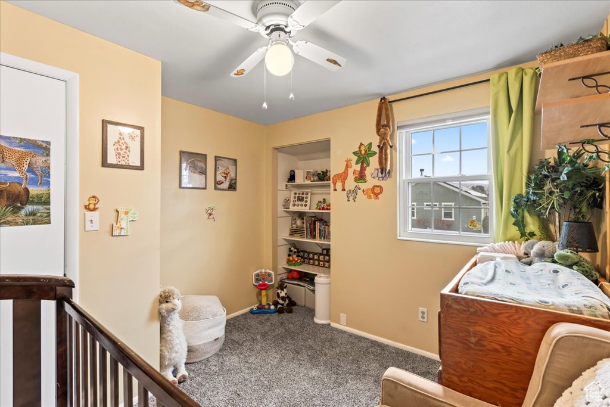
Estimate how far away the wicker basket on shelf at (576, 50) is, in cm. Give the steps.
Edges: (537, 59), (607, 42)
Real size: about 23.2 cm
Size in the image = sqrt((607 - 537)^2 + (59 - 42)^2) = 72 px
Focal length: about 280 px
Distance = focal length * real size / size in the image = 280 * 23.2 / 72 = 90.2 cm
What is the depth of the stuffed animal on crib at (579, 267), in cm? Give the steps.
Edges: (554, 253), (598, 276)
Real size: about 24.0 cm
Size in the image = sqrt((598 - 554)^2 + (276 - 253)^2) = 50 px
Distance = focal length * real size / size in the image = 280 * 24.0 / 50 = 134.4 cm
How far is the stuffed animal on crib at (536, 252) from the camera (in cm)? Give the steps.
Edges: (523, 250), (557, 250)
Real size: about 20.2 cm
Size in the image = 557 - 523 = 34 px
Distance = focal length * real size / size in the image = 280 * 20.2 / 34 = 166.4 cm
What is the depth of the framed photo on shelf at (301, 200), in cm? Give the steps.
Edges: (290, 200), (310, 200)
Real size: about 28.4 cm
Size in the image = 310 - 290 = 20 px
Distance = focal length * real size / size in the image = 280 * 28.4 / 20 = 397.6 cm
